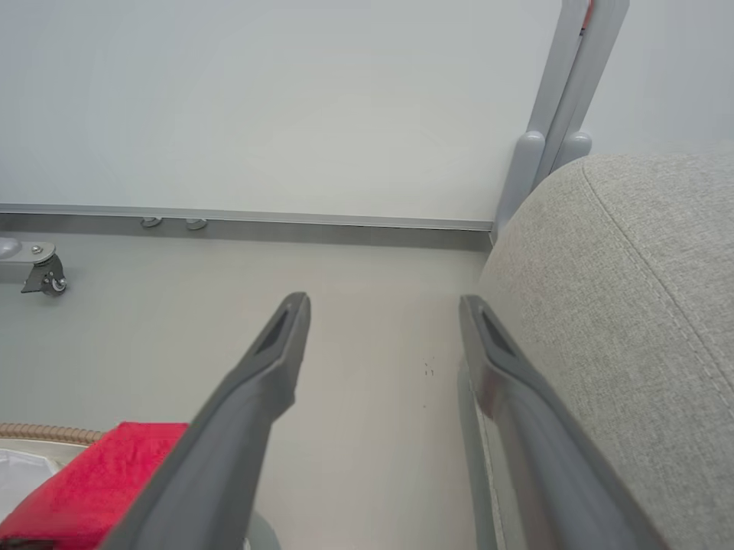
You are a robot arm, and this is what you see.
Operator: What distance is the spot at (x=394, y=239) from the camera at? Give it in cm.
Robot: 71.7 cm or so.
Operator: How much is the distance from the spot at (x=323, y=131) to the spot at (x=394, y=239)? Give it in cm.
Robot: Somewhere around 25.3 cm.
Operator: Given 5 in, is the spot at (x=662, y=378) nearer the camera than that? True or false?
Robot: false
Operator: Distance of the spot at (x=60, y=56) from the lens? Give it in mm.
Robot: It's roughly 480 mm from the lens.
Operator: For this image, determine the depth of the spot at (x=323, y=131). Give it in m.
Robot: Roughly 0.540 m from the viewpoint.
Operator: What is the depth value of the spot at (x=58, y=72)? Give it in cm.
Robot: 49.5 cm.
